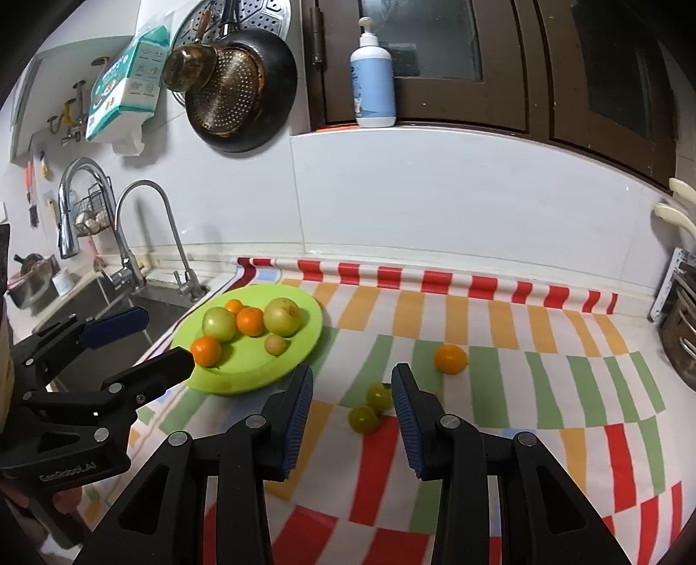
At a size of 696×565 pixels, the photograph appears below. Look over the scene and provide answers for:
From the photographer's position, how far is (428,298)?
40.1 centimetres

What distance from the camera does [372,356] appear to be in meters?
0.31

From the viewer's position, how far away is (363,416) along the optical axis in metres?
0.22

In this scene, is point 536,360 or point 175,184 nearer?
point 536,360

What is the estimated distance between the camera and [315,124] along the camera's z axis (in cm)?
39.0

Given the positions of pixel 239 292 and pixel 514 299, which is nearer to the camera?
pixel 514 299

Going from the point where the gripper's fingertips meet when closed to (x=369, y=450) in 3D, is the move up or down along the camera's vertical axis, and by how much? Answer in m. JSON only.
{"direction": "down", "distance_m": 0.099}

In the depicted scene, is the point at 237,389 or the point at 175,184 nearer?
the point at 237,389

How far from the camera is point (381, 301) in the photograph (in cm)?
40.3

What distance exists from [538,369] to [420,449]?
28.4 centimetres

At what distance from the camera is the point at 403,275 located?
406mm

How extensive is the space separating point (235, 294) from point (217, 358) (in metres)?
0.15

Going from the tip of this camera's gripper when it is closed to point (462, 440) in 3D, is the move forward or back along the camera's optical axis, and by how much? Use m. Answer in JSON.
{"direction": "back", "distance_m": 0.061}

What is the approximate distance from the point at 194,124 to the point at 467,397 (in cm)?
56.9

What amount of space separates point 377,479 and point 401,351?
15.9 centimetres

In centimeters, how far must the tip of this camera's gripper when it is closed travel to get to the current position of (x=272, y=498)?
15.5

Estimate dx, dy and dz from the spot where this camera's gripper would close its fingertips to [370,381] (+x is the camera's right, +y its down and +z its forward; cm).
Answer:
(1.9, 5.3, 15.1)

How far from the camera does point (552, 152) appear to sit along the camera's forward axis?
0.830 ft

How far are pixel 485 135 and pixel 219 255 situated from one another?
53.6 centimetres

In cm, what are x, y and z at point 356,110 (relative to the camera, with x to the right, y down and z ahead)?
(0.6, -27.9, 32.5)

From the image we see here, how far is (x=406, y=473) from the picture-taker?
0.19 meters

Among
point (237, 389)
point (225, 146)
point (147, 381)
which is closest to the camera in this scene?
point (147, 381)

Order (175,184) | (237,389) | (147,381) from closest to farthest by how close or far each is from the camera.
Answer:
(147,381) < (237,389) < (175,184)

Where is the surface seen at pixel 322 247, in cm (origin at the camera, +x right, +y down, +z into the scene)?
(-5.1, -8.9, 45.4)

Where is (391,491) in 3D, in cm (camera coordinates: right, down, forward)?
(3.3, 15.8, 17.7)

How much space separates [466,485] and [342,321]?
1.051ft

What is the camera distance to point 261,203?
436 millimetres
